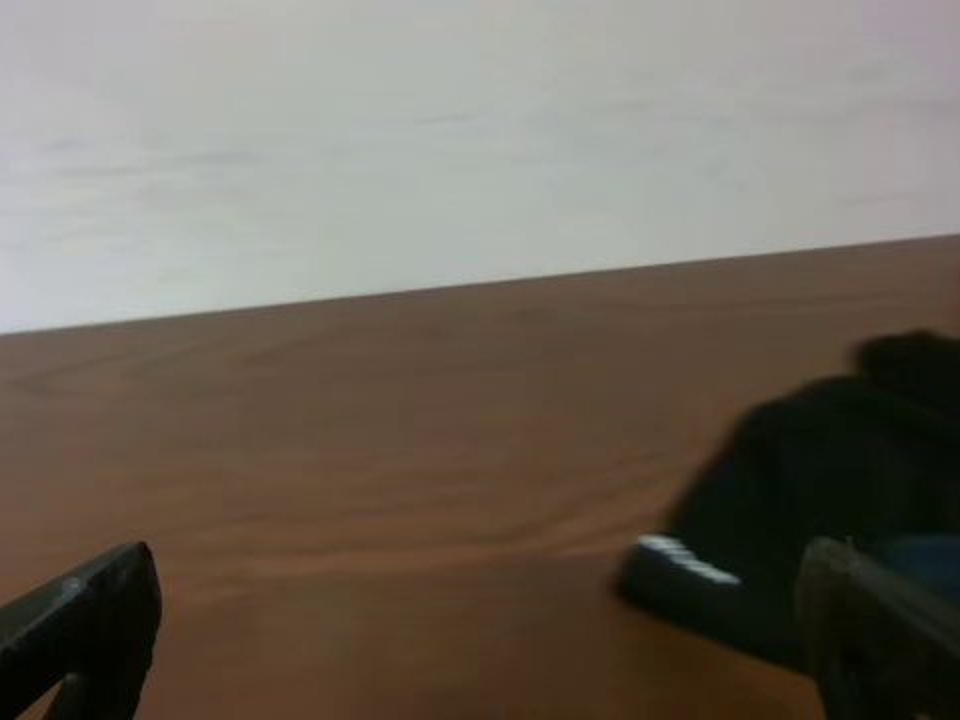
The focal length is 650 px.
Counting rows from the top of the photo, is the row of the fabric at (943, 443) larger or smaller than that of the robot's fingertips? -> smaller
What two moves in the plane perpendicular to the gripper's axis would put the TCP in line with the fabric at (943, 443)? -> right by 24.4 cm and down by 10.8 cm
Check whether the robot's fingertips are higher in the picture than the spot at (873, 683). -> yes
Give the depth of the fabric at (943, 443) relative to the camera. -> about 33.5 cm
